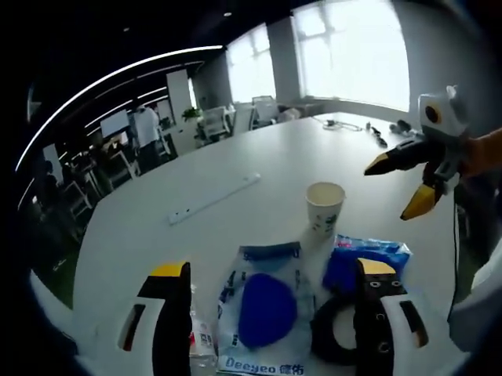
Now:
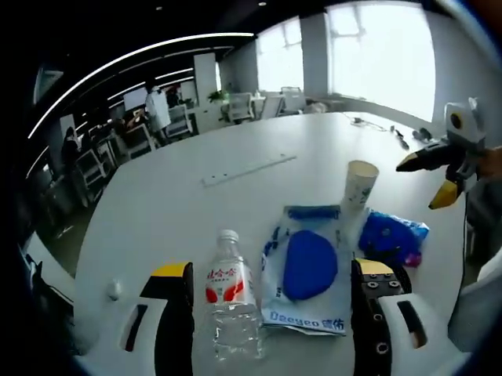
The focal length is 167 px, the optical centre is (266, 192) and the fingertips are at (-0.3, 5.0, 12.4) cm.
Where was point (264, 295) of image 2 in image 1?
[220, 343]
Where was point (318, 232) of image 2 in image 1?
[275, 274]
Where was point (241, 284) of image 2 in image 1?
[193, 337]
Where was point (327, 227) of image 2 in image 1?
[286, 268]
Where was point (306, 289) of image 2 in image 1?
[263, 336]
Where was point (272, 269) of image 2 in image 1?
[229, 317]
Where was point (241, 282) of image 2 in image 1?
[193, 335]
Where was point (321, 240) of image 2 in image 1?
[278, 284]
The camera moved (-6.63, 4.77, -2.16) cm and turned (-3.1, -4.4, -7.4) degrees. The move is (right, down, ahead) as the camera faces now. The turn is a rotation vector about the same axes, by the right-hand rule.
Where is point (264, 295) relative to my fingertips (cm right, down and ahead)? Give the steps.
Same point in image 1: (220, 343)
Lens distortion: too large to triangulate
Estimated depth ≈ 17.3 cm
Right of the camera ≈ -0.3 cm
Down from the camera ≈ 12.4 cm
Offset = (right, down, depth) - fingertips = (-0.3, 12.4, 17.3) - (-0.3, 5.0, 12.4) = (0.0, 7.4, 4.9) cm
If I closed now, would that point be between the fingertips? no
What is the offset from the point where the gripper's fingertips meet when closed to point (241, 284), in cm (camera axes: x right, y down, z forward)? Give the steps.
Same point in image 1: (193, 337)
Lens distortion: too large to triangulate
Estimated depth ≈ 15.3 cm
Right of the camera ≈ -2.6 cm
Down from the camera ≈ 9.6 cm
Offset = (right, down, depth) - fingertips = (-2.6, 9.6, 15.3) - (-0.3, 5.0, 12.4) = (-2.3, 4.6, 2.9) cm
If I closed now, would that point be between the fingertips? no
